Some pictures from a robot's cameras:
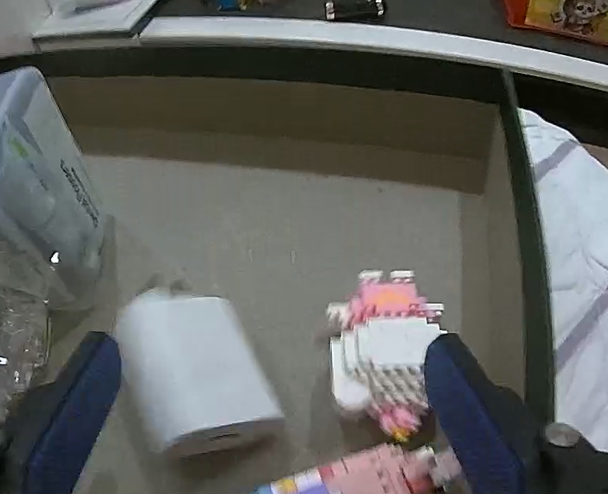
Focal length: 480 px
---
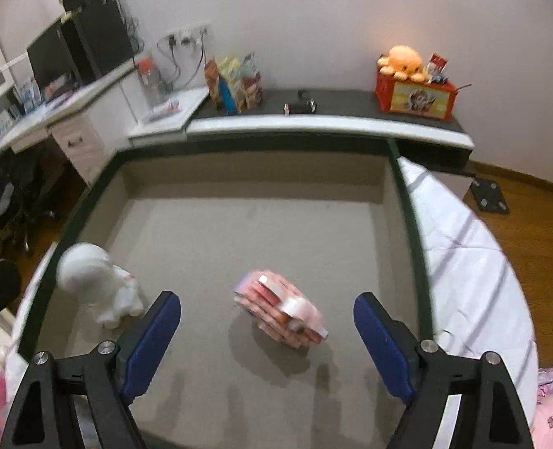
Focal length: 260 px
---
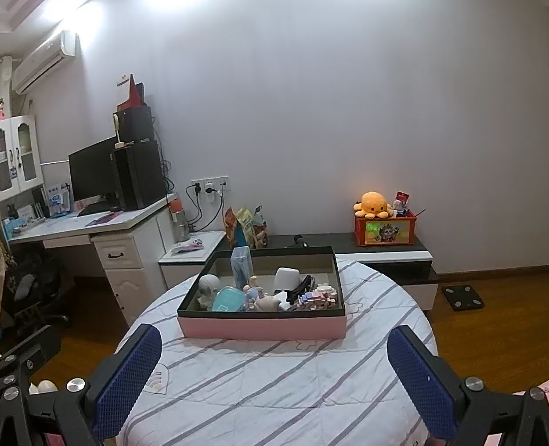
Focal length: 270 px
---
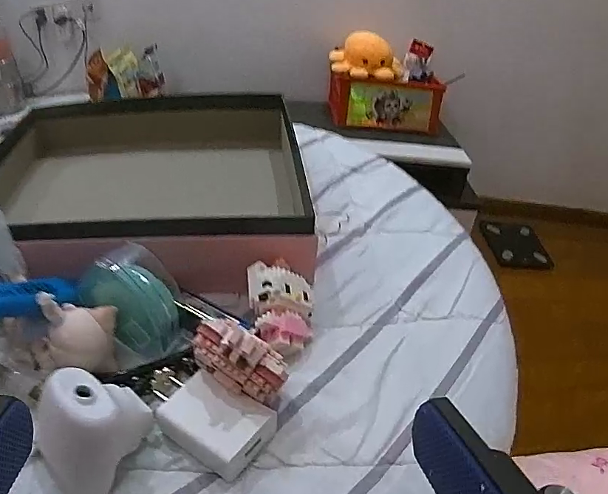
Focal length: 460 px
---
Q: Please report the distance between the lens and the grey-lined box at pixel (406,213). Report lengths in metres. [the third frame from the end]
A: 0.153 m.
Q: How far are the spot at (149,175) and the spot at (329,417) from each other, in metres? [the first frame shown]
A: 0.147 m.
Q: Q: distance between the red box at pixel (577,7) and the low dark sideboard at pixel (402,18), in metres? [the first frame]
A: 0.387 m.
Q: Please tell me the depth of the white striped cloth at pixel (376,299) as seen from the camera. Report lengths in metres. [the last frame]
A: 0.307 m.
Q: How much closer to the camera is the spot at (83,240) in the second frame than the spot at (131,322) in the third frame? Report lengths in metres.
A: 1.216 m.
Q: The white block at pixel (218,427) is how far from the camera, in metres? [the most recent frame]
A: 0.203 m.
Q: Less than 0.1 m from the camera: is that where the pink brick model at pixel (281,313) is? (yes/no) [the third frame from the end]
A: No.
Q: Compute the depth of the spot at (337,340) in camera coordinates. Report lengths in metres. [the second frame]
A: 0.153 m.
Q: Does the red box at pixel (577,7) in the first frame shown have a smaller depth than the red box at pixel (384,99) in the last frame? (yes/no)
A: Yes.
